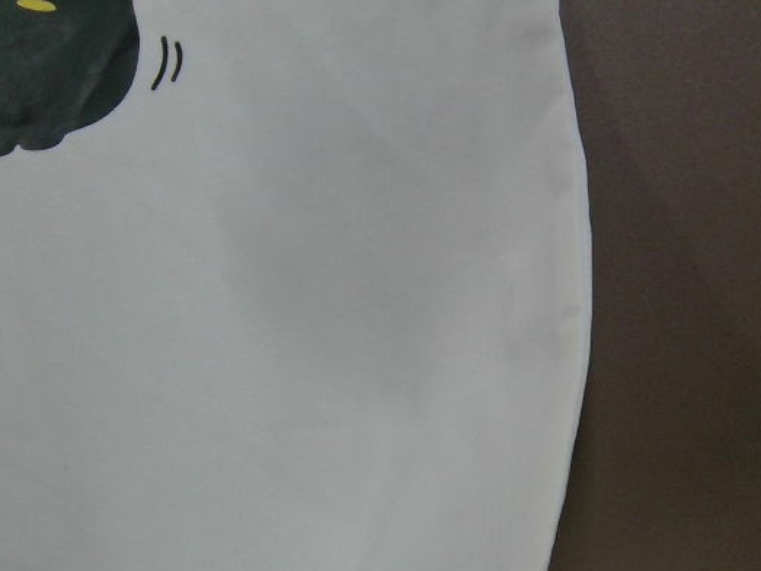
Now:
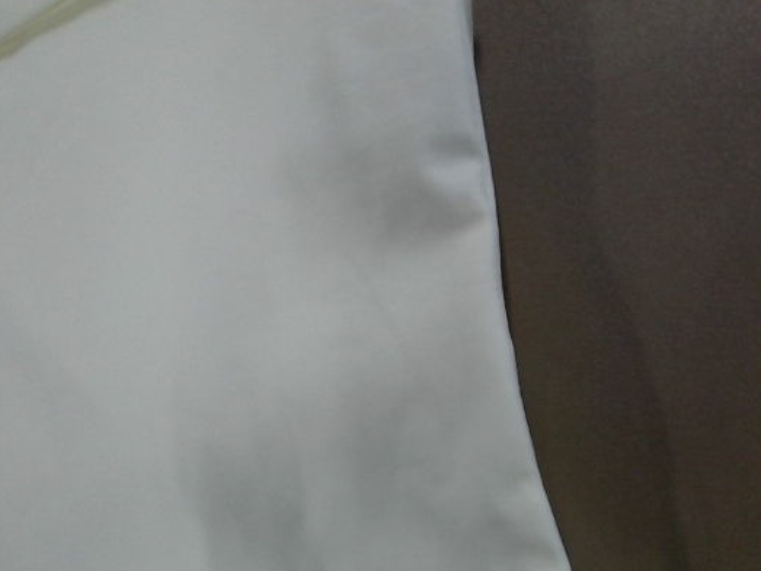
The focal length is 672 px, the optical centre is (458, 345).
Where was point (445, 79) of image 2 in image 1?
out of view
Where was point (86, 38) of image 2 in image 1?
out of view
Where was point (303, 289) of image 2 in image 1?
out of view
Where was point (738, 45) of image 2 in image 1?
out of view
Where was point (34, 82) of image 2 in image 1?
out of view
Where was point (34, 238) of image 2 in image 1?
out of view
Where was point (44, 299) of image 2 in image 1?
out of view
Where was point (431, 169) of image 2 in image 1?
out of view
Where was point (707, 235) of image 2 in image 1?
out of view
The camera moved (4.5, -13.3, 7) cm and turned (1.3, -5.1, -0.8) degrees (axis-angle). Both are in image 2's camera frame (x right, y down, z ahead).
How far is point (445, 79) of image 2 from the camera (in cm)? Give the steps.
In image 1: out of view, so can't triangulate
Depth by eye ≈ 17.4 cm
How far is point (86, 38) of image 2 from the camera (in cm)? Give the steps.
In image 1: out of view, so can't triangulate
Depth by eye ≈ 21.4 cm
